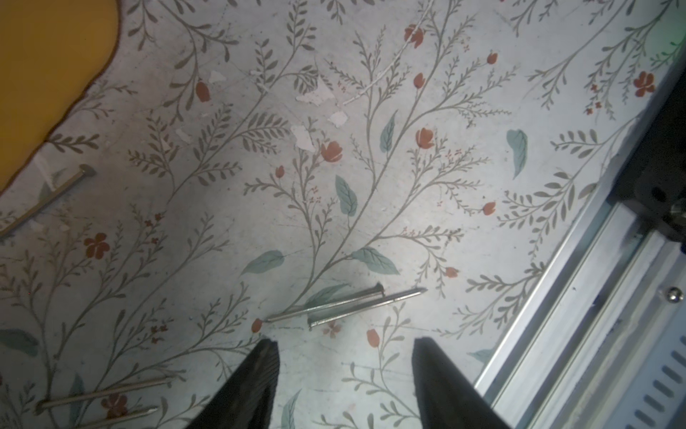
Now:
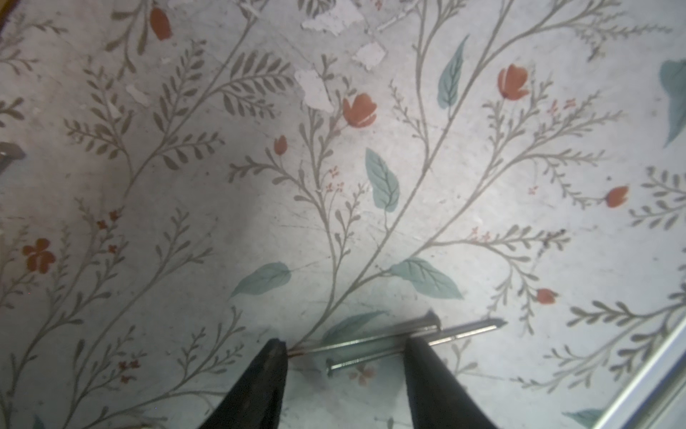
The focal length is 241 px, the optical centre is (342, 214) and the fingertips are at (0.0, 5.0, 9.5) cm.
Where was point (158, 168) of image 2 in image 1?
[194, 184]
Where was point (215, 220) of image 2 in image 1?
[232, 220]
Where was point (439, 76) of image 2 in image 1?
[381, 133]
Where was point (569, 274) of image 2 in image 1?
[465, 257]
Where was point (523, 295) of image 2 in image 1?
[437, 272]
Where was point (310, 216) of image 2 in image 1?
[298, 218]
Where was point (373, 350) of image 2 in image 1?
[340, 311]
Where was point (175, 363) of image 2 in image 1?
[196, 326]
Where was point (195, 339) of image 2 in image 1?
[212, 307]
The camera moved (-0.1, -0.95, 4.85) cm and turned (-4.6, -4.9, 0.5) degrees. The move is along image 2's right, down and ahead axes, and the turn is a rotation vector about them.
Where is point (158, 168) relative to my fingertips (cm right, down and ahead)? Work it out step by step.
Same point in image 1: (194, 184)
Lens distortion: small
Without the rotation = (194, 184) rotated by (4.6, 4.9, -0.5) degrees = (219, 167)
Shift in x = 219 - 158 = 61 px
Pixels from centre = 219 - 342 = -123 px
Depth = (focal length * move right - pixels from centre * move ahead) / shift = (241 * (-0.1) - (-123) * 4.85) / 61 = (-24.1 - (-596.55)) / 61 = 572.45 / 61 = 9.4 cm
Right of the camera = (x - centre x) * depth / focal length = (158 - 342) * 9.4 / 241 = -7.2 cm
Down from the camera = (y - centre y) * depth / focal length = (168 - 214) * 9.4 / 241 = -1.8 cm
Offset = (right, down, depth) - fingertips = (-7.2, -1.8, 9.4) - (0.0, 5.0, 9.5) = (-7.2, -6.8, -0.1) cm
Is that point where the fingertips would close? no
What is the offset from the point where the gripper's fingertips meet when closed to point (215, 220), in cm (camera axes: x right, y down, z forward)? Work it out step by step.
Same point in image 1: (232, 220)
Lens distortion: small
Without the rotation = (232, 220) rotated by (4.6, 4.9, -0.5) degrees = (256, 202)
Shift in x = 256 - 215 = 41 px
Pixels from centre = 256 - 342 = -86 px
Depth = (focal length * move right - pixels from centre * move ahead) / shift = (241 * (-0.1) - (-86) * 4.85) / 41 = (-24.1 - (-417.1)) / 41 = 393 / 41 = 9.6 cm
Right of the camera = (x - centre x) * depth / focal length = (215 - 342) * 9.6 / 241 = -5.1 cm
Down from the camera = (y - centre y) * depth / focal length = (220 - 214) * 9.6 / 241 = 0.2 cm
Offset = (right, down, depth) - fingertips = (-5.1, 0.2, 9.6) - (0.0, 5.0, 9.5) = (-5.1, -4.8, 0.1) cm
Is that point where the fingertips would close? no
